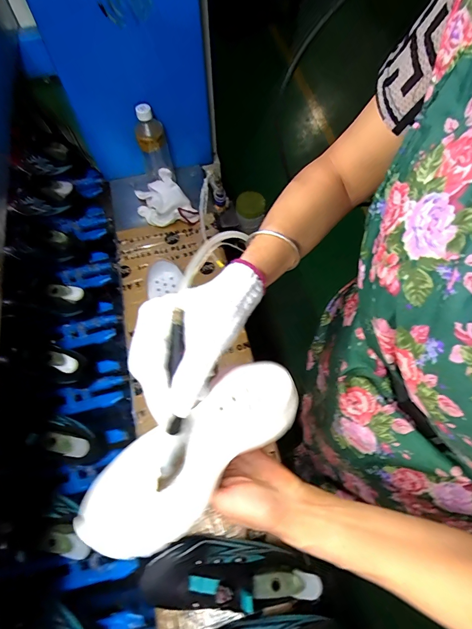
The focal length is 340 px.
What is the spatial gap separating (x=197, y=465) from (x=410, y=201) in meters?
0.28

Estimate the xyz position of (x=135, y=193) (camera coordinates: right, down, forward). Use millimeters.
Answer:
(-238, -284, 815)

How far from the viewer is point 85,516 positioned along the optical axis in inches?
10.50

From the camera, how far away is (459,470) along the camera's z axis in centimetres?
29.7

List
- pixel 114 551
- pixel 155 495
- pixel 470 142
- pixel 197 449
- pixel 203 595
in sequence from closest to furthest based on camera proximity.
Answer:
pixel 470 142 < pixel 114 551 < pixel 155 495 < pixel 197 449 < pixel 203 595

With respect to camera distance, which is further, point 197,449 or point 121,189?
point 121,189

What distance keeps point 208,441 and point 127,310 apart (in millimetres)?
432

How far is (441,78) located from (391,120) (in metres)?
0.07

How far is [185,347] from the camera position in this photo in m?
0.28

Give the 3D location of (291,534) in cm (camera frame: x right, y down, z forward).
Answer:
(4.9, 19.4, 29.0)

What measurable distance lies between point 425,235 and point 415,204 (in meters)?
0.02

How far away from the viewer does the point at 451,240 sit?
0.655 feet

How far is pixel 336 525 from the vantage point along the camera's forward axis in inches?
11.43

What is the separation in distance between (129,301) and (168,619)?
0.53 meters

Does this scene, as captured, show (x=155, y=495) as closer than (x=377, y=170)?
Yes

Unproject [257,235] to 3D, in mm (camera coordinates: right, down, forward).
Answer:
(22, -82, 357)

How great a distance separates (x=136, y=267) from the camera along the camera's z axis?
2.440ft

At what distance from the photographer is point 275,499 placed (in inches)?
11.83

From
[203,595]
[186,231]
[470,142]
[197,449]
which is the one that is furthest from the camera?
[186,231]

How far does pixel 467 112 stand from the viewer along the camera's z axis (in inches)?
7.85

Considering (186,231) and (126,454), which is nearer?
(126,454)

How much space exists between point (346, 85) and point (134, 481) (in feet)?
5.12

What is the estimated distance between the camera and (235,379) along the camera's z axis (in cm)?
36.3
